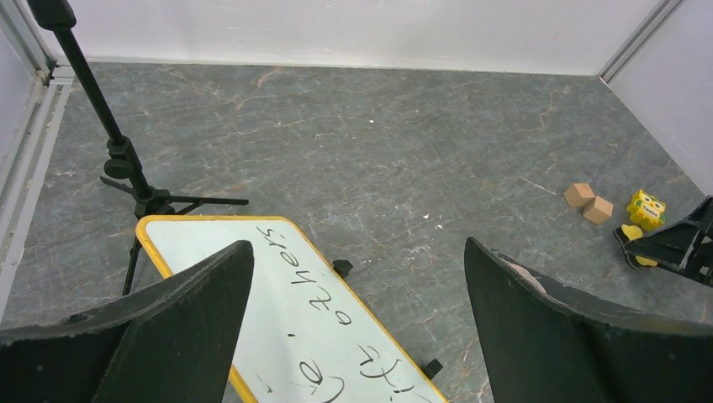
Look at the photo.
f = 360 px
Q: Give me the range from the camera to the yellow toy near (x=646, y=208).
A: 0.616 meters or so.
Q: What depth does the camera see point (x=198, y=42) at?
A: Roughly 0.630 meters from the viewpoint.
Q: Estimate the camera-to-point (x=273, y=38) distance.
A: Maybe 0.654 meters.
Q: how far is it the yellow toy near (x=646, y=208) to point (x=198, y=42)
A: I get 0.826 meters.
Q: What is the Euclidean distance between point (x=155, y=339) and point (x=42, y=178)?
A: Estimated: 0.525 meters.
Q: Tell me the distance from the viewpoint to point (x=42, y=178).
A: It's 0.455 meters away.
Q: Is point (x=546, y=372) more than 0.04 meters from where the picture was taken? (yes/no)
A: yes
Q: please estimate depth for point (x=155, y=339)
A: Close to 0.078 meters.
